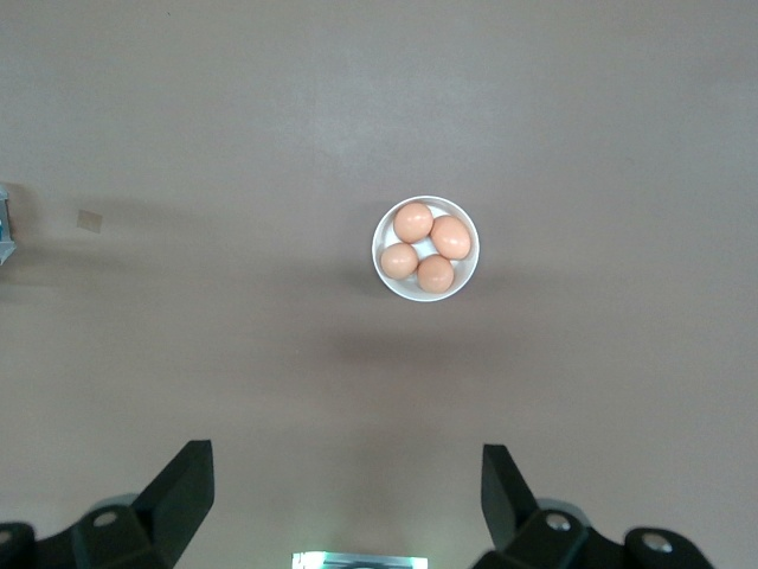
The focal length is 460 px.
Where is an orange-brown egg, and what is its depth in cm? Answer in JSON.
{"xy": [435, 269], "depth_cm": 52.2}
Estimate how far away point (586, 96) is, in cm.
52.1
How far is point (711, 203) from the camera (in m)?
0.545
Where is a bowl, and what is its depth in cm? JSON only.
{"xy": [441, 206], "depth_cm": 54.1}
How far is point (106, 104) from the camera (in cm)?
53.7
